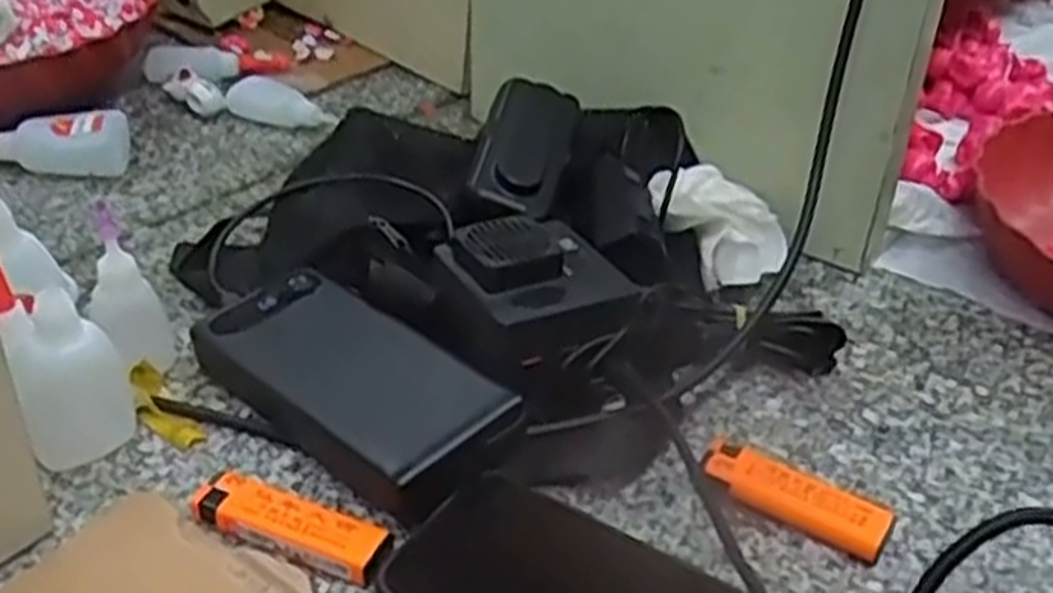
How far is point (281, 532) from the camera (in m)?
0.42
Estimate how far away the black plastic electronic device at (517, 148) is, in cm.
59.2
